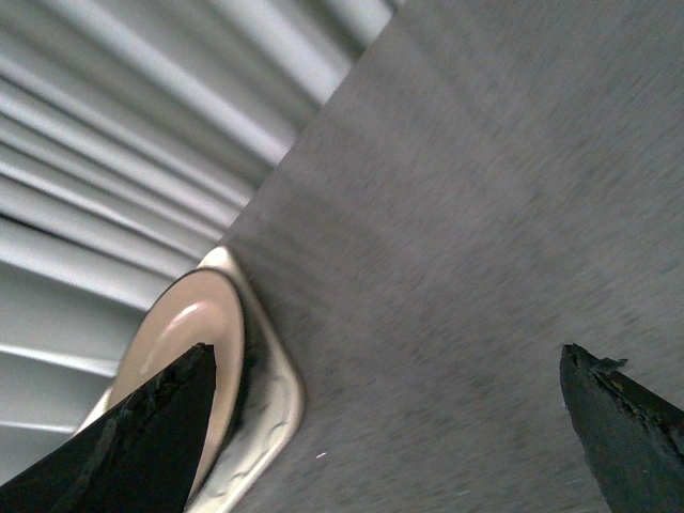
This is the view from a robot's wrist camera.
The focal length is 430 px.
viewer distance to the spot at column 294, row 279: 39.1 cm
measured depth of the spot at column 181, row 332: 41.9 cm
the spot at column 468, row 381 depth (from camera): 24.2 cm
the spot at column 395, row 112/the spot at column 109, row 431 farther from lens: the spot at column 395, row 112
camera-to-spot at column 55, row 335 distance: 50.5 cm
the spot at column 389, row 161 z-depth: 37.0 cm
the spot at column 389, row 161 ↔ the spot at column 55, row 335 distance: 44.4 cm
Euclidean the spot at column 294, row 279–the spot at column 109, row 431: 32.2 cm
